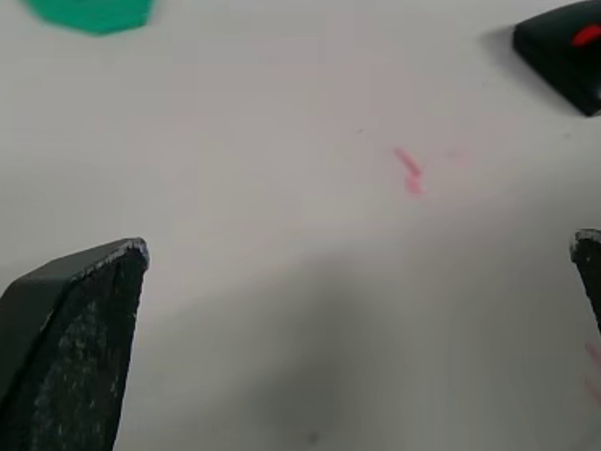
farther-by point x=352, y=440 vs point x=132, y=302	5.1 centimetres
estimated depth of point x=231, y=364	14.5 centimetres
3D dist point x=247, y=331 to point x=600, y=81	20.8 centimetres
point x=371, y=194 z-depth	19.9 centimetres
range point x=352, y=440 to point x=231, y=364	3.2 centimetres
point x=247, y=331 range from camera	15.2 centimetres
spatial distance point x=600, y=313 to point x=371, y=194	11.0 centimetres
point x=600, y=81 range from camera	27.4 centimetres
